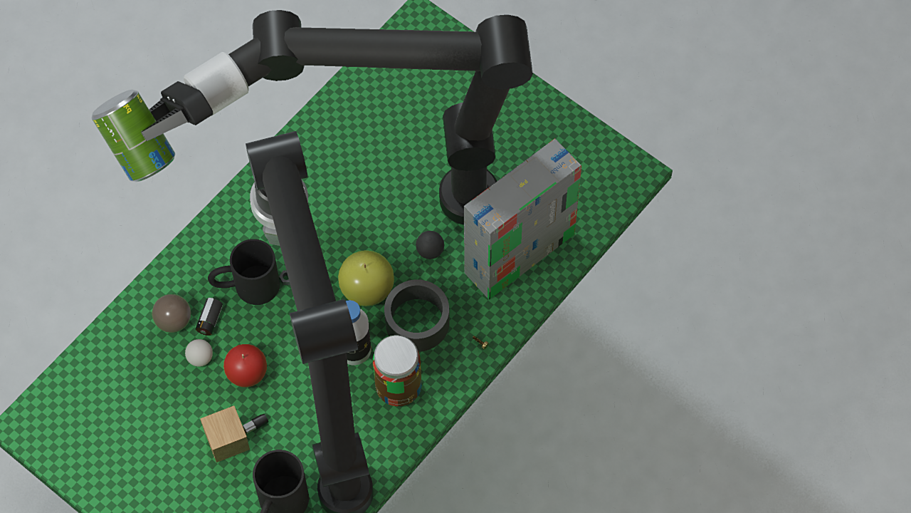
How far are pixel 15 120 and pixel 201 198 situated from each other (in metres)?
0.408

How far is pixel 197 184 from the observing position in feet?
13.129

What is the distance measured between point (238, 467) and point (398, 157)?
0.551 m

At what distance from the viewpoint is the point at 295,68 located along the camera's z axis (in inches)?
115.75

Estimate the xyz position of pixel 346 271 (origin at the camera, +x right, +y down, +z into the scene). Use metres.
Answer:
(-0.160, 0.022, 3.057)

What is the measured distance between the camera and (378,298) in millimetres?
3063

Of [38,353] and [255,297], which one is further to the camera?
[38,353]

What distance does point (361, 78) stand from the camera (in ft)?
10.755

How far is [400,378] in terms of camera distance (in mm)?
2947

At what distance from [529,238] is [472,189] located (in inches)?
5.01

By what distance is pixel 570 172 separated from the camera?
2953 millimetres

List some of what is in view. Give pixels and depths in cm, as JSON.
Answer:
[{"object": "mug", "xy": [250, 272], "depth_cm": 312.7}, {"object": "block", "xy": [225, 434], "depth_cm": 296.4}]

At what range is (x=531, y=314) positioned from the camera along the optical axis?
3099 millimetres

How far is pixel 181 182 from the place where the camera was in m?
4.004

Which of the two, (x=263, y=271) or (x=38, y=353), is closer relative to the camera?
(x=263, y=271)

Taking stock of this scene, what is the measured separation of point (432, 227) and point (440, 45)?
421mm

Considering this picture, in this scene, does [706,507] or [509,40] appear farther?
[706,507]

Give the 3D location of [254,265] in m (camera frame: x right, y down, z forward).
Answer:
(-0.301, 0.013, 3.130)
